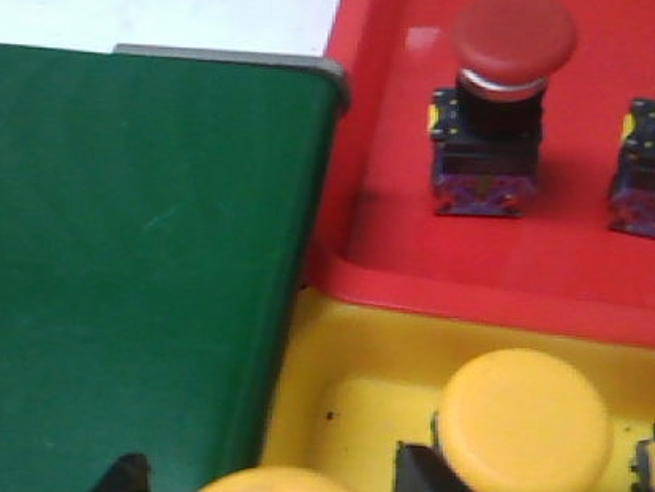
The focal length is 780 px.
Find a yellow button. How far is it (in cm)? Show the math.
Position in the image: (522, 420)
Edges: (440, 430), (609, 430)
Size in the image = 609 − 440 = 169 px
True size ≈ 3.7 cm
Distance from the camera = focal length × true size / size in the image = 780 × 3.7 / 169 = 17.1 cm
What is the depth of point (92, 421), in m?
0.192
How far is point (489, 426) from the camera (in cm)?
17.7
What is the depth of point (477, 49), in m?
0.239
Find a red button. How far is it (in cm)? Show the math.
Position in the image: (513, 35)
Edges: (451, 37), (575, 37)
Size in the image = 575 − 451 = 124 px
True size ≈ 3.6 cm
Distance from the camera = focal length × true size / size in the image = 780 × 3.6 / 124 = 22.6 cm
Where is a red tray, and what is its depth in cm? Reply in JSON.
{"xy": [548, 269], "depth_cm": 28.4}
